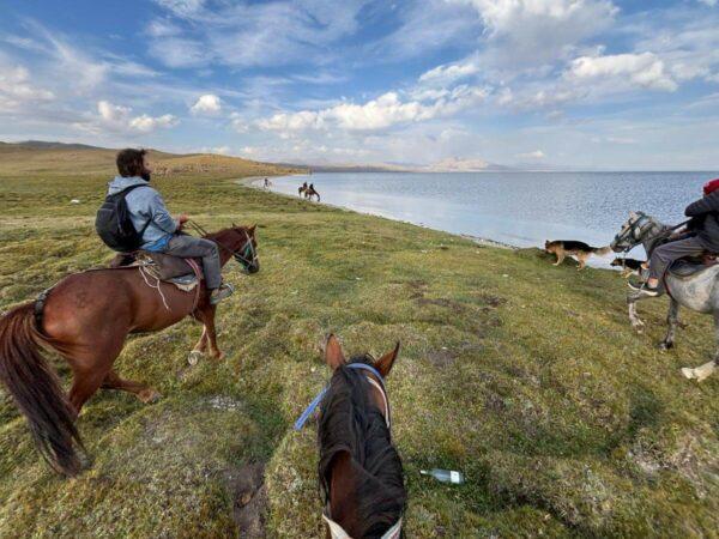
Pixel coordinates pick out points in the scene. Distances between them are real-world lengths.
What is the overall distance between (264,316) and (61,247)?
12.4 metres

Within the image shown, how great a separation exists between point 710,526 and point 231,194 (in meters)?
48.9

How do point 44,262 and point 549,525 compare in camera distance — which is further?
point 44,262

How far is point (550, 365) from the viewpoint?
275 inches

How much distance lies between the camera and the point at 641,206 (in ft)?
151

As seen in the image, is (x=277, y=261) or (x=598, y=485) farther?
(x=277, y=261)

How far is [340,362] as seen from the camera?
10.8 ft

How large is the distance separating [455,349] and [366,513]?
6108 mm

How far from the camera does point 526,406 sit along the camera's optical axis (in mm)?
5746

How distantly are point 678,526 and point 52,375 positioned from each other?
25.9 ft

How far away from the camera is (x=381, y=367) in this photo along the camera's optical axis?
11.2 feet

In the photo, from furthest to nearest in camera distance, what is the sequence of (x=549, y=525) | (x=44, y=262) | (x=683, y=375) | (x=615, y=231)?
(x=615, y=231) > (x=44, y=262) > (x=683, y=375) > (x=549, y=525)

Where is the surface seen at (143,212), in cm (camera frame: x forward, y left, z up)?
(521, 347, 91)

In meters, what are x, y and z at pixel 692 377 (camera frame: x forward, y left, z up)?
(6.77, -6.94, -2.26)

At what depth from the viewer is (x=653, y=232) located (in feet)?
27.2

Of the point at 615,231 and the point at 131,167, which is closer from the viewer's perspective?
the point at 131,167

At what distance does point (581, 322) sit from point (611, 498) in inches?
240

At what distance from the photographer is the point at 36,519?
3646 mm

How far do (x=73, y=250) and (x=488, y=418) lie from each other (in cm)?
1767

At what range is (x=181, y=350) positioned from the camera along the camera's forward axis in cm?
723

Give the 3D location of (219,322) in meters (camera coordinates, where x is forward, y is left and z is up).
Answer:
(8.44, 3.63, -1.39)

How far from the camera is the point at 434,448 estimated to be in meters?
4.84

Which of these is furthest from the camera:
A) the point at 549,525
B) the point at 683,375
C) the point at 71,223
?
the point at 71,223
